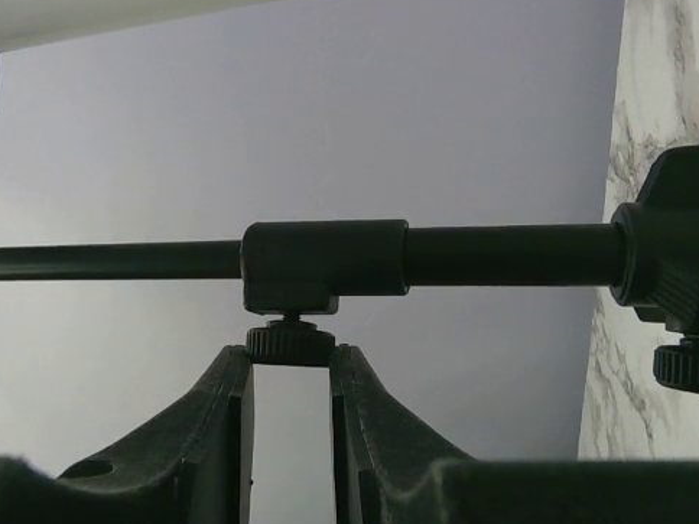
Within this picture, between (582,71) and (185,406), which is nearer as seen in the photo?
(185,406)

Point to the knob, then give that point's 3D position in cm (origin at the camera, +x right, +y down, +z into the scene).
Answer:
[292, 342], at (-1.3, 1.9, 13.2)

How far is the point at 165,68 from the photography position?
1.798 ft

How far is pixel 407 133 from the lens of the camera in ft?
1.72

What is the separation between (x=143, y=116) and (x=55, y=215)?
6.95 inches

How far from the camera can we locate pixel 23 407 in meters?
0.76

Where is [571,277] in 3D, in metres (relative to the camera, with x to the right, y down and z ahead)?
(0.048, 0.004, 0.126)

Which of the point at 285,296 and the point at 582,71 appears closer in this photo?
the point at 285,296

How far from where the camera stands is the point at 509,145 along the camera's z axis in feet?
1.67

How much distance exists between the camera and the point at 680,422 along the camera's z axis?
0.29 m

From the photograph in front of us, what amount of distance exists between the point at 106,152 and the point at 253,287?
532mm

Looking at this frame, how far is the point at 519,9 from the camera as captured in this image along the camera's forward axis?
1.532 feet

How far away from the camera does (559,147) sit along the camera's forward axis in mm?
501

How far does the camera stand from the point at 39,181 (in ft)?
2.06

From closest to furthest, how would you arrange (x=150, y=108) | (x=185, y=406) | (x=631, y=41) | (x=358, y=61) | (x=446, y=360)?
(x=185, y=406) → (x=631, y=41) → (x=358, y=61) → (x=150, y=108) → (x=446, y=360)

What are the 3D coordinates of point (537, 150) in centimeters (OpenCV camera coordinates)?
(16.4, -9.7, 50.5)

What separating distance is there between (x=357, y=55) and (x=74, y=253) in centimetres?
40.5

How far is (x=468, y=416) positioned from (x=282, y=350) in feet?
1.77
